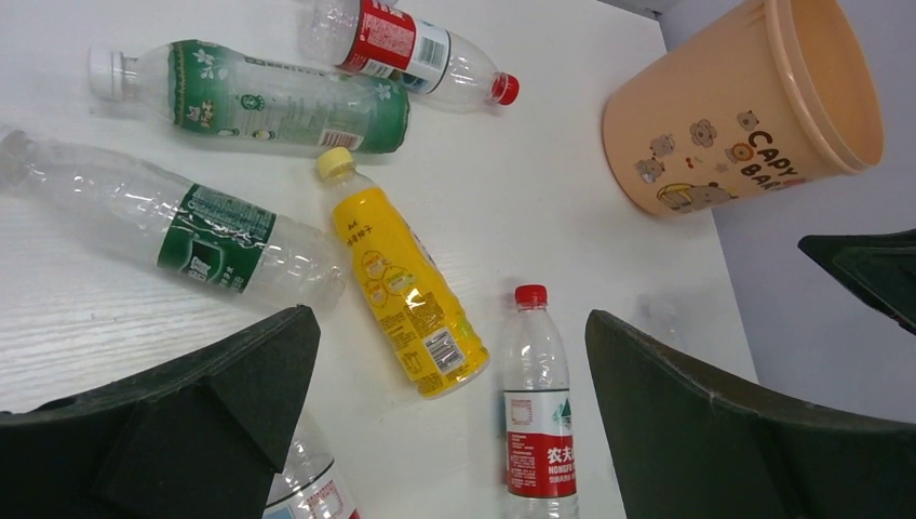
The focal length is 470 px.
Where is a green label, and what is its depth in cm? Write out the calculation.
Location: (220, 227)
Edge pixels: (201, 280), (232, 197)
Size in the image = √((232 − 201)² + (280 − 197)²) = 89 px
Physical size ≈ 5.8 cm
Depth = focal length × physical size / size in the image = 470 × 5.8 / 89 = 30.6 cm
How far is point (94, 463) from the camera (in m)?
0.06
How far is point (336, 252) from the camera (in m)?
0.34
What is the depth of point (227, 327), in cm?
34.3
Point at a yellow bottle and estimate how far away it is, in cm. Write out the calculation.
Location: (443, 356)
Edge pixels: (326, 152), (460, 385)
Size in the image = √((460 − 326)² + (385 − 152)²) = 269 px
Physical size ≈ 21.7 cm
Depth = focal length × physical size / size in the image = 470 × 21.7 / 269 = 37.9 cm
